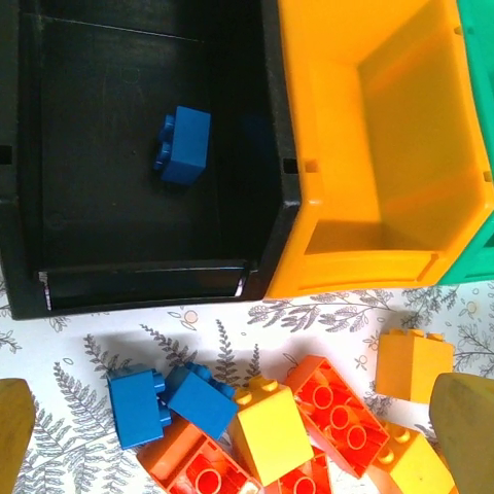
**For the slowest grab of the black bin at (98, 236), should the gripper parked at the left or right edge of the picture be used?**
right

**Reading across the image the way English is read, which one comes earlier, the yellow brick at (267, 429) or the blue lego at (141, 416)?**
the blue lego

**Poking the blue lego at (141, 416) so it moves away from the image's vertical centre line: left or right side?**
right

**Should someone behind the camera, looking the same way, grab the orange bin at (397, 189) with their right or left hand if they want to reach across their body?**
left

